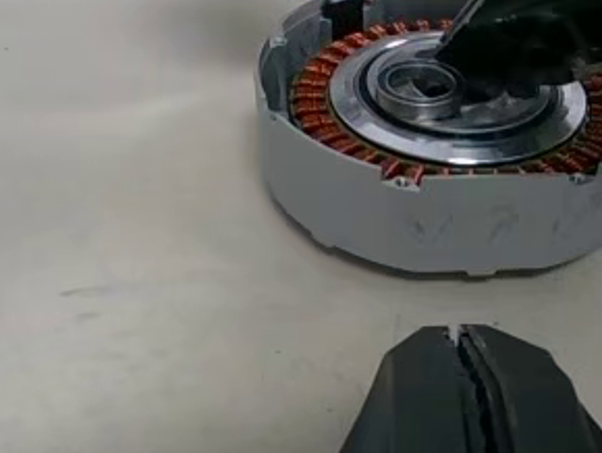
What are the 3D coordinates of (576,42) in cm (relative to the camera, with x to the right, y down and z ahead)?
(5.6, -3.8, 16.5)

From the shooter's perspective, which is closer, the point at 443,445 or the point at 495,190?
the point at 443,445

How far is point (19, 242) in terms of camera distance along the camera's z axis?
19.0cm

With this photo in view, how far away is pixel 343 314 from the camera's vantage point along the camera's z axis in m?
0.17

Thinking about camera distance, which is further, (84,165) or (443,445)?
(84,165)

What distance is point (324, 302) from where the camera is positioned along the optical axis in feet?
0.56

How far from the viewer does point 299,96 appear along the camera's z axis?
19.4cm

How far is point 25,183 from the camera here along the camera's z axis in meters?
0.21

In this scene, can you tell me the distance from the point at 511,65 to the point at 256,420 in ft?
0.31

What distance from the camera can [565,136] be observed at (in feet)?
0.57

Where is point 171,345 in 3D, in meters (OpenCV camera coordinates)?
(-0.025, 0.024, 0.164)

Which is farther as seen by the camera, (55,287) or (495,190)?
(55,287)

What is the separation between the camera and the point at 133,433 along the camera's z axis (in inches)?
5.83

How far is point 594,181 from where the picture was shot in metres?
0.16

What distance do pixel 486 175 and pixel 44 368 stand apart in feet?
0.30

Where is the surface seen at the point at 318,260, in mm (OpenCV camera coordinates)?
(4, 8, 182)

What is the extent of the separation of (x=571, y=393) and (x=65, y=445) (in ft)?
0.33

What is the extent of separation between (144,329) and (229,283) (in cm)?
2.1

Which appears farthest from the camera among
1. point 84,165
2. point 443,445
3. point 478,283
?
point 84,165

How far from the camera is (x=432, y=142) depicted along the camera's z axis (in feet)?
0.57

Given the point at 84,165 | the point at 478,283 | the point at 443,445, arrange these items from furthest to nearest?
the point at 84,165, the point at 478,283, the point at 443,445

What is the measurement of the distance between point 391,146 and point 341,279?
3.0 cm

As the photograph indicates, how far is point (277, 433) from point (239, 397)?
1.1 cm
